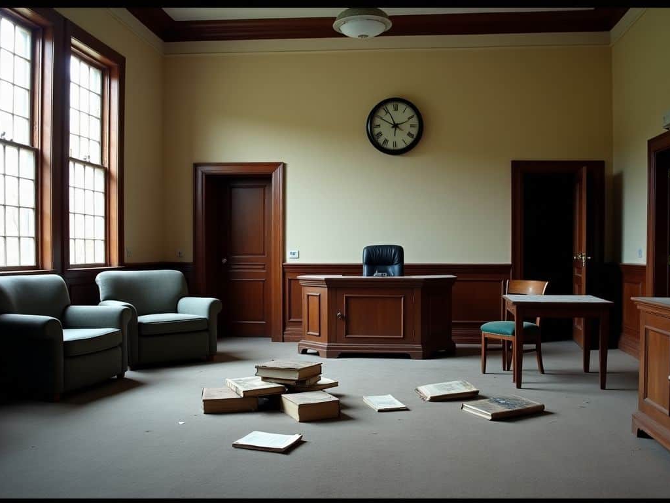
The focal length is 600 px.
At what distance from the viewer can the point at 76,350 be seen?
4603mm

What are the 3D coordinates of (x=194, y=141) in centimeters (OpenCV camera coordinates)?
(-182, -142, 780)

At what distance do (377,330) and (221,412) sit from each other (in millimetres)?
2468

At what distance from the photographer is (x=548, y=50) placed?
287 inches

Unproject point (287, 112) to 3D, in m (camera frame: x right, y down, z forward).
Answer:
(-0.60, -1.77, 7.65)

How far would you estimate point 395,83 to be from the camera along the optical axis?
24.6ft

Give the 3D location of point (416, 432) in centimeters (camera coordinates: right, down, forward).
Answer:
(50, 112, 368)

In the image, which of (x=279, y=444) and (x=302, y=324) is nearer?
(x=279, y=444)

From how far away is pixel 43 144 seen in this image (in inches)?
219

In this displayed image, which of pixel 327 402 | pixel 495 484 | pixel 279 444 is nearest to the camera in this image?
pixel 495 484

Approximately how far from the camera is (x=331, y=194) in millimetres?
7559

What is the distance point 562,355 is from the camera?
20.8ft

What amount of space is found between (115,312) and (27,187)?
1411 millimetres

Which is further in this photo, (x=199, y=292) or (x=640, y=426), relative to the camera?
(x=199, y=292)

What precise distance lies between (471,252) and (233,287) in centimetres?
312

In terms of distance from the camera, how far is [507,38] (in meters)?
7.33

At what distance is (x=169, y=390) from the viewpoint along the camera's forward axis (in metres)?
4.84

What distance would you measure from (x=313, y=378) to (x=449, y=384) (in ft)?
3.55

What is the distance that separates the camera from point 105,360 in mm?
4945

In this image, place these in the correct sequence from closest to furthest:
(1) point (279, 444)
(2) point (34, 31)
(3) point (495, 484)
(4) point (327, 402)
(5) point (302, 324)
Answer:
(3) point (495, 484) < (1) point (279, 444) < (4) point (327, 402) < (2) point (34, 31) < (5) point (302, 324)

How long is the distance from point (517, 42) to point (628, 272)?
121 inches

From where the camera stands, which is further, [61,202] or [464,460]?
[61,202]

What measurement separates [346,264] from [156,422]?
3929mm
